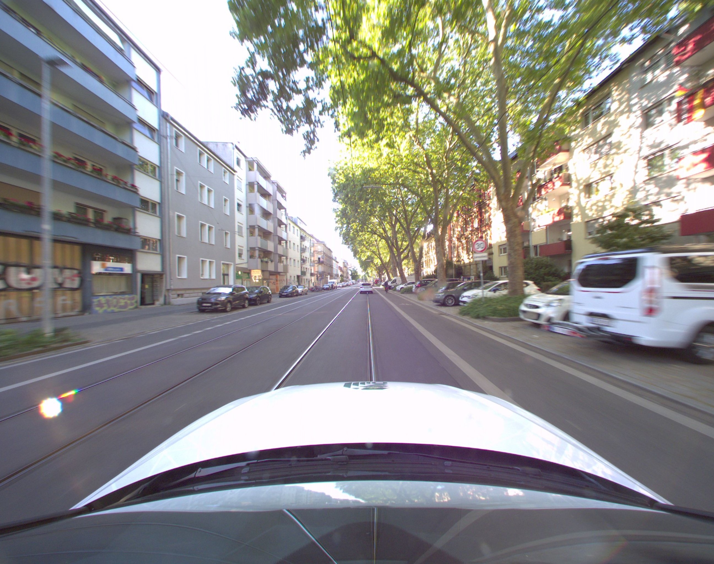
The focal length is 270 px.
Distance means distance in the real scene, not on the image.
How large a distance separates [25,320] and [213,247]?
49.4ft

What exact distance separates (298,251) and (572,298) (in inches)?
2228

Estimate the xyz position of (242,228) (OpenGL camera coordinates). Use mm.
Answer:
(-14705, 6301, -32943)

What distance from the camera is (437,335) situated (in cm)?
751

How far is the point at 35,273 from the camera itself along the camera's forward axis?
12.2 metres

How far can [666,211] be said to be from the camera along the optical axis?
15.2 metres

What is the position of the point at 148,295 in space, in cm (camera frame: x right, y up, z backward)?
(-1542, -110, -1930)

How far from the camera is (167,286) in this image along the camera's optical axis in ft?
65.2

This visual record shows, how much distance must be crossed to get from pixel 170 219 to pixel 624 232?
29617 millimetres

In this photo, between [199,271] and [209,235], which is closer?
[199,271]

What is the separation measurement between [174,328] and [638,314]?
44.6 ft

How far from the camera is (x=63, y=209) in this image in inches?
557

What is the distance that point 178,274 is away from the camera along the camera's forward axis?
71.9 feet

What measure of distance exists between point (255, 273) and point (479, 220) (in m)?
32.4

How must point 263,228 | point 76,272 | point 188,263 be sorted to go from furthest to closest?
point 263,228
point 188,263
point 76,272

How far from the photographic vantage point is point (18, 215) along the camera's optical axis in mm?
11220

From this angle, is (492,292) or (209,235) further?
(209,235)

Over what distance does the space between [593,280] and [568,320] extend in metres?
1.34

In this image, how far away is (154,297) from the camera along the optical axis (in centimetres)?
1936

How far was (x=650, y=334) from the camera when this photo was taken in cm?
469

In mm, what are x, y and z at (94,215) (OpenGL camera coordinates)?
(-16203, 3887, -16173)

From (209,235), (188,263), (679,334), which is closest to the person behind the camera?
(679,334)
